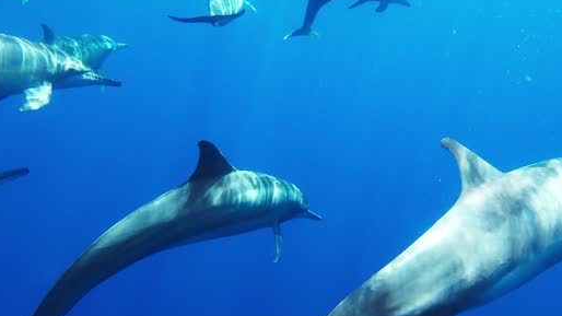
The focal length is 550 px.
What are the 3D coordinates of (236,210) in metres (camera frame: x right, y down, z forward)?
(-0.51, 0.61, 6.50)

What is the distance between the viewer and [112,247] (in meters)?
5.30

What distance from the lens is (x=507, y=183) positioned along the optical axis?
5031 millimetres

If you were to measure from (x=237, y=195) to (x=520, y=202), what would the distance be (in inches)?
123

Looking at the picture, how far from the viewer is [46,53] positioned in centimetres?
856

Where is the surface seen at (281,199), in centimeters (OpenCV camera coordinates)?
(1, 58, 772)

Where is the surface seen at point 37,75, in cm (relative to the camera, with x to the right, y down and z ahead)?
(-347, -117, 830)

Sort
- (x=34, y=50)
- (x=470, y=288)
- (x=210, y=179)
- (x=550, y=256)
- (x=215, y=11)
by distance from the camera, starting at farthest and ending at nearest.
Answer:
(x=215, y=11), (x=34, y=50), (x=210, y=179), (x=550, y=256), (x=470, y=288)

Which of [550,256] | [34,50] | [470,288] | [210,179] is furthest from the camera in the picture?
[34,50]

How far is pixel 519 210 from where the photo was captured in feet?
15.6

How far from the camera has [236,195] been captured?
6.42m

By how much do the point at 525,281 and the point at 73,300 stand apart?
13.8 ft

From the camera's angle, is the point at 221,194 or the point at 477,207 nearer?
the point at 477,207

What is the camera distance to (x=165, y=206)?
5558 mm

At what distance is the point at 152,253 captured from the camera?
5698 millimetres

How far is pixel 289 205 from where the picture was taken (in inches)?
319

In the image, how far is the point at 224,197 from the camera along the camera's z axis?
6.16m

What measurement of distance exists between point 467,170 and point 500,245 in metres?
0.84

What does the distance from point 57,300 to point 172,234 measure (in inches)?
46.1

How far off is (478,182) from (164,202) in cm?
303

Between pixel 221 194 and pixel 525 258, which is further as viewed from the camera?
pixel 221 194

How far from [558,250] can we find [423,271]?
188cm

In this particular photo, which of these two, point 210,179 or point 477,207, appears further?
point 210,179
